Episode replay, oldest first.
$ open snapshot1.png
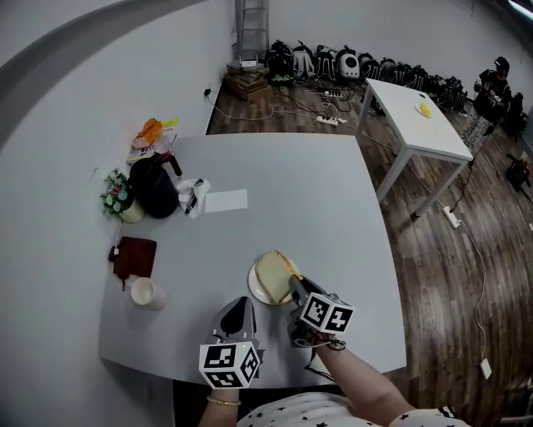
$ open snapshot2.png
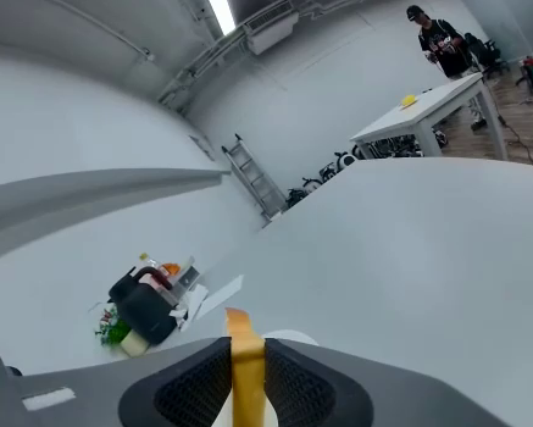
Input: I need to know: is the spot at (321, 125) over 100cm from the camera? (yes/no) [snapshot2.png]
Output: yes
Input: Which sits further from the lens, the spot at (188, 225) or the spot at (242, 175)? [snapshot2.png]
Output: the spot at (242, 175)
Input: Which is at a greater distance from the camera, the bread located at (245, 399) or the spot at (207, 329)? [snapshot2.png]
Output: the spot at (207, 329)
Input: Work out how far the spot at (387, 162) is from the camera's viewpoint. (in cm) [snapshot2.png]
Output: about 43.3cm
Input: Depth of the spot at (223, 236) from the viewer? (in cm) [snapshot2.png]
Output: about 160.9cm
